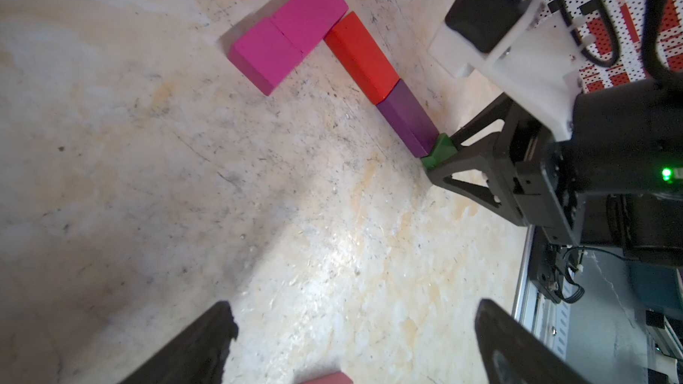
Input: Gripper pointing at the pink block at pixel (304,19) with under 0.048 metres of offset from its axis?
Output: No
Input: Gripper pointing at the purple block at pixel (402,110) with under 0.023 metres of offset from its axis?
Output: No
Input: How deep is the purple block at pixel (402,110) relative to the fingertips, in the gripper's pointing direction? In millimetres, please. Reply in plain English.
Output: The approach-axis offset between the TCP and the purple block at pixel (402,110) is 142 millimetres.
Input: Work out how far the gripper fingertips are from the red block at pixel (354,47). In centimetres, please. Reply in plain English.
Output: Straight-line range from the fingertips to the red block at pixel (354,47): 16.2 centimetres.
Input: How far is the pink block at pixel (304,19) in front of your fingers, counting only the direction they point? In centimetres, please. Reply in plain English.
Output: The along-axis distance from the fingertips to the pink block at pixel (304,19) works out to 12.5 centimetres.
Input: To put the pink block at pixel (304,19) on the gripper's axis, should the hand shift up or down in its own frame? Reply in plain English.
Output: To aim directly at the pink block at pixel (304,19), the end effector must shift, in its own frame, up.
